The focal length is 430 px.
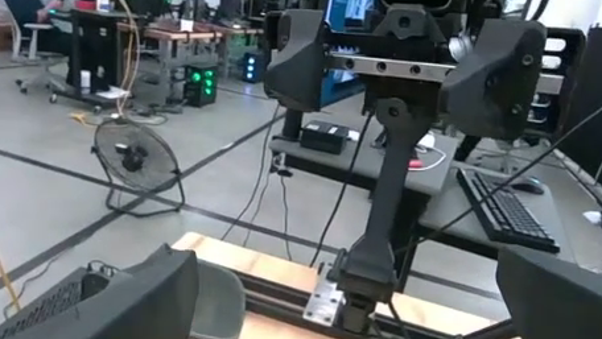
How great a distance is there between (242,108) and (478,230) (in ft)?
15.143

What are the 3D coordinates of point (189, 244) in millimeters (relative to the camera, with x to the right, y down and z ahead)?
(-227, 154, 867)

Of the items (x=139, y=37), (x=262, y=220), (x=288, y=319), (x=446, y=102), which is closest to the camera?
(x=446, y=102)

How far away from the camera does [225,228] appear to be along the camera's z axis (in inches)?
104.45

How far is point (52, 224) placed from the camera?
2.361 metres

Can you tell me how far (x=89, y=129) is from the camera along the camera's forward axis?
12.619 ft

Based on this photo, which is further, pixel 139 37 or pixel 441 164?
pixel 139 37

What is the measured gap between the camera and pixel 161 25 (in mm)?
4728

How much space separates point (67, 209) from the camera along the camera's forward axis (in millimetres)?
2559

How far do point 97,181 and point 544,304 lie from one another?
3.218 meters

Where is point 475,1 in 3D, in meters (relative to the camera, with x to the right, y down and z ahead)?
(0.104, -0.099, 0.256)

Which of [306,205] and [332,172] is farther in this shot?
[306,205]

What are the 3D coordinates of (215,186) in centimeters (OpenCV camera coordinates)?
(-63.1, 13.0, 317.7)

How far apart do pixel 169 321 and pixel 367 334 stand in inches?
25.66

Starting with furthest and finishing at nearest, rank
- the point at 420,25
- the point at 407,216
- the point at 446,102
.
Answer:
the point at 407,216
the point at 420,25
the point at 446,102

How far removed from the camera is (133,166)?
2.602 meters

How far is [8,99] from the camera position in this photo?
425.8 centimetres

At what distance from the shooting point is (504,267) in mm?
103

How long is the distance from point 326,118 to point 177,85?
13.516ft

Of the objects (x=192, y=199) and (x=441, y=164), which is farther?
(x=192, y=199)

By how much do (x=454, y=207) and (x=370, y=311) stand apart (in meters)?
0.560

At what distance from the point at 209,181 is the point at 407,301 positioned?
8.602 ft

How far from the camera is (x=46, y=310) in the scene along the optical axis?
3.081 ft
